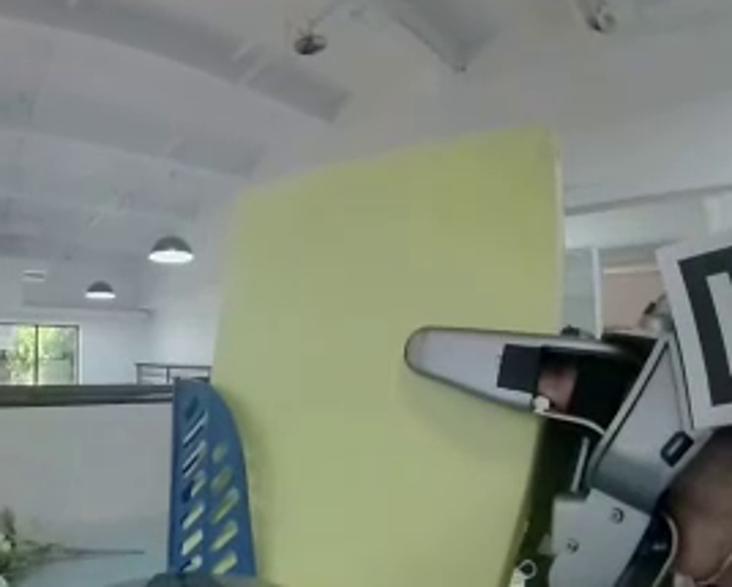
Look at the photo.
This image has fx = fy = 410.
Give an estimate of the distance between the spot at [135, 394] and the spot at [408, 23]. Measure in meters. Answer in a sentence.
Going straight from the spot at [135, 394] to the spot at [408, 23] covers 3.19 metres.

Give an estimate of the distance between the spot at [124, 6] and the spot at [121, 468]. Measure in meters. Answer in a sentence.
Going straight from the spot at [124, 6] to the spot at [121, 468] covers 3.41 metres.

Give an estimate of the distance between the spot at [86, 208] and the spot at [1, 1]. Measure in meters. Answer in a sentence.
Going straight from the spot at [86, 208] to the spot at [1, 1] covers 2.96 metres.

